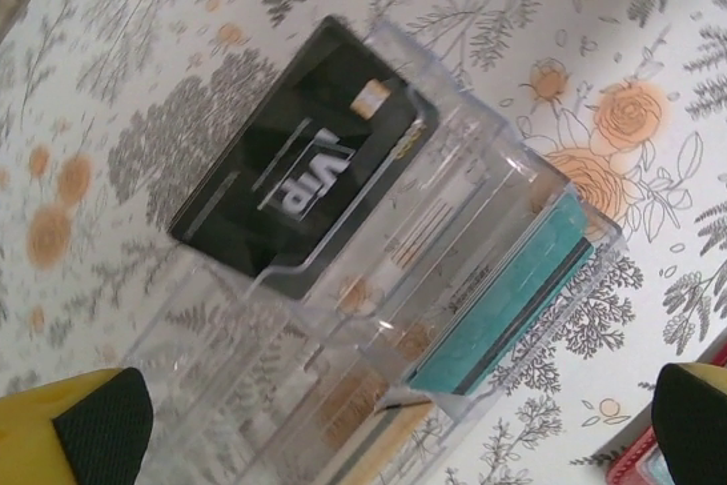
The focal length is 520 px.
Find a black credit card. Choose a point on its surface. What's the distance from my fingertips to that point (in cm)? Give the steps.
Where the fingertips would meet: at (399, 390), depth ≈ 9.4 cm
Black credit card: at (338, 109), depth ≈ 16.9 cm
Forward = object depth - fingertip depth = 16.9 - 9.4 = 7.5 cm
Right of the fingertips ≈ -1.8 cm
Down from the fingertips ≈ -6.4 cm
Total distance = √(forward² + right² + down²) = √(7.5² + (-1.8)² + (-6.4)²) = 10.0 cm
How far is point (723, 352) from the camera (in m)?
0.201
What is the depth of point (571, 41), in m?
0.243
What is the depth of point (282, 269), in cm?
18.4
